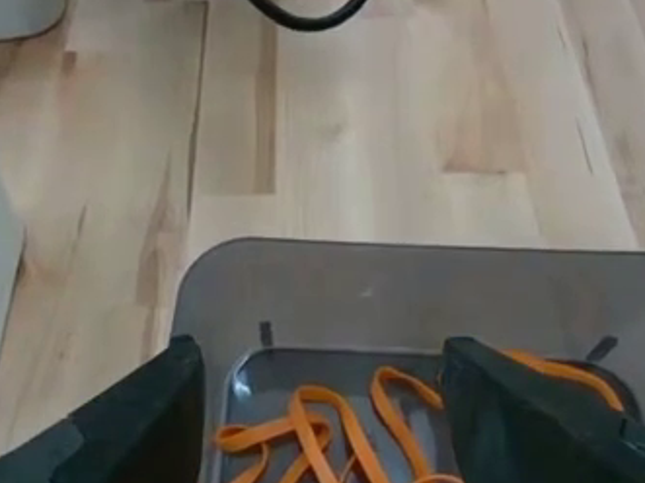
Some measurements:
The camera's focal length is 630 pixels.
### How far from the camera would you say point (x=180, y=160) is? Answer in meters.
Approx. 0.337 m

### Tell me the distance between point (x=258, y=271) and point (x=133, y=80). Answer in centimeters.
Approx. 19.3 cm

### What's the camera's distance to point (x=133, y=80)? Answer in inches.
Approx. 14.4 in

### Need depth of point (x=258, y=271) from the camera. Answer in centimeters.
Approx. 23.1 cm

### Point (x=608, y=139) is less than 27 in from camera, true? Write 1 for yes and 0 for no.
1

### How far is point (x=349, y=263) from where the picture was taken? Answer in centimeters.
Approx. 22.7 cm

